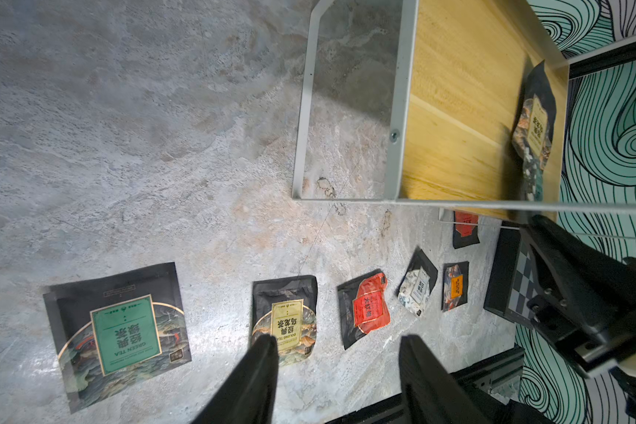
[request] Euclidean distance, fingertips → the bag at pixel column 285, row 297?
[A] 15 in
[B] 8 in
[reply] B
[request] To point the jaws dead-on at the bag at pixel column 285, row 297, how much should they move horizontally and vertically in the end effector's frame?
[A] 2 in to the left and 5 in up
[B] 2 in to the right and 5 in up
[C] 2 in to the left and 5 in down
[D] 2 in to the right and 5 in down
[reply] C
